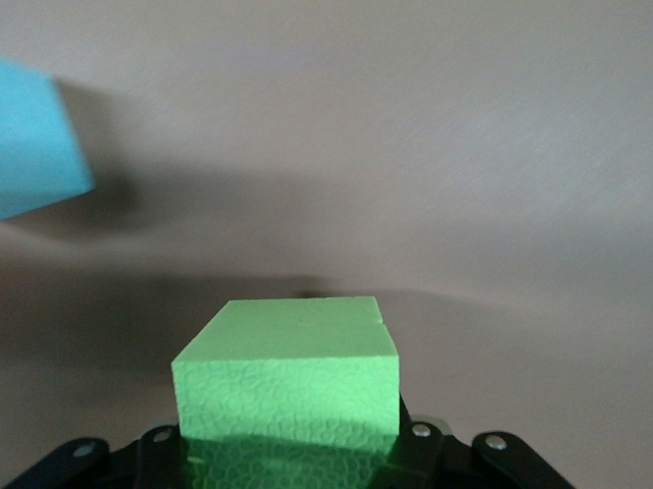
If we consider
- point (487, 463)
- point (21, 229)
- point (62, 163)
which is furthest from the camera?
point (21, 229)

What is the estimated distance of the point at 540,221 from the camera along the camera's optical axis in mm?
192

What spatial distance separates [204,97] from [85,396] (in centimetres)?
17.5

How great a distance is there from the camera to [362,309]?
0.15 metres

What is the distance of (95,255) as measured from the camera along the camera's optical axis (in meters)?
0.20

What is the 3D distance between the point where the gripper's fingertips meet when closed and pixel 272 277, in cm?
6.1

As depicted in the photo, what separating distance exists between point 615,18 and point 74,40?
24.9 centimetres

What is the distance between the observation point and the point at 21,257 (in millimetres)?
205

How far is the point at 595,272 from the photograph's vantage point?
0.20 m

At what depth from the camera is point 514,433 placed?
211 mm

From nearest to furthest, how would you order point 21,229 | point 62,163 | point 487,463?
point 487,463 → point 62,163 → point 21,229

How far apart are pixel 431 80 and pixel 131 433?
0.24 meters

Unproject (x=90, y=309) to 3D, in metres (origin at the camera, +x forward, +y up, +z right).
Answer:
(0.209, -0.034, -0.127)

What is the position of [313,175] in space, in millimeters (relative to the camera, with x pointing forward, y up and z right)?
(193, 34, -7)

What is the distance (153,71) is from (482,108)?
0.515 feet

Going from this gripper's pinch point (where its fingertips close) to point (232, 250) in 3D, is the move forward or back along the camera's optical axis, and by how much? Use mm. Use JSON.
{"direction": "forward", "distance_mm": 37}

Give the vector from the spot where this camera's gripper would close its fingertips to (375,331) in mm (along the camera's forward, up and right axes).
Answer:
(-37, 32, 26)

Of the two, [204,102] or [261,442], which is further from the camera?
[204,102]

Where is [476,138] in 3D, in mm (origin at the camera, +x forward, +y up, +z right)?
(187, 51, 70)

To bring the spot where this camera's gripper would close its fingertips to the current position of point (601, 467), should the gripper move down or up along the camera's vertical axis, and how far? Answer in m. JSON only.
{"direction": "down", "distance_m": 0.061}

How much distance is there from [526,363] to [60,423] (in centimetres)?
25.8

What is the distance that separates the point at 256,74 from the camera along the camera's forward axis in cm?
18.6

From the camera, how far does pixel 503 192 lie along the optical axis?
0.19m

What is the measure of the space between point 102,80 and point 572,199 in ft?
0.77

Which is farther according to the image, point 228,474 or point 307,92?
point 307,92

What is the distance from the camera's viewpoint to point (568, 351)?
0.20 meters

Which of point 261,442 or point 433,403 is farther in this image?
point 433,403
